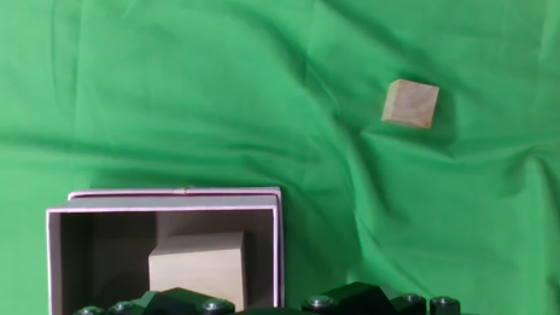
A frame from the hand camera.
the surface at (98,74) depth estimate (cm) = 42.0
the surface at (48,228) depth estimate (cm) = 34.6
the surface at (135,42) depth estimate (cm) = 42.0
